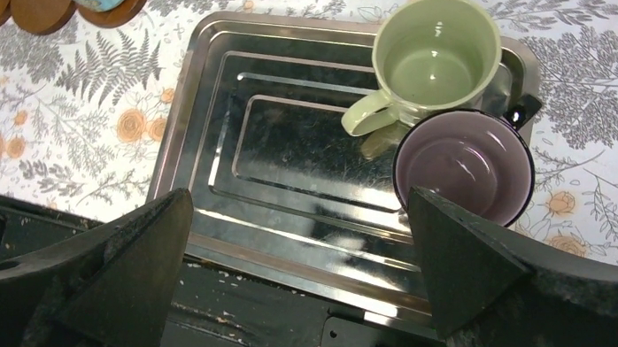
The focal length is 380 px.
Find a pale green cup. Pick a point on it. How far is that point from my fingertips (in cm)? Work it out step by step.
Where the fingertips would meet: at (299, 197), depth ≈ 14.9 cm
Pale green cup: at (436, 44), depth ≈ 34.1 cm
Ahead = object depth − fingertip depth = 34.1 − 14.9 = 19.2 cm
Right of the fingertips ≈ 12.2 cm
Down from the fingertips ≈ -11.3 cm
Distance = √(ahead² + right² + down²) = √(19.2² + 12.2² + (-11.3)²) = 25.4 cm
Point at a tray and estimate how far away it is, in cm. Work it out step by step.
Pixel: (301, 217)
Opposite edges: (285, 284), (357, 23)
Apparent size = √((357 − 285)² + (284 − 23)²) = 271 px
True size ≈ 26.3 cm
Depth = focal length × true size ÷ apparent size = 380 × 26.3 ÷ 271 = 36.9 cm
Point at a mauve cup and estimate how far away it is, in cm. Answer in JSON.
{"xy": [462, 157], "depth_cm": 32.6}
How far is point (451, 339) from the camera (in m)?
0.11
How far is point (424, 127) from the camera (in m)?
0.27
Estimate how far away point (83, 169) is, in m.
0.45
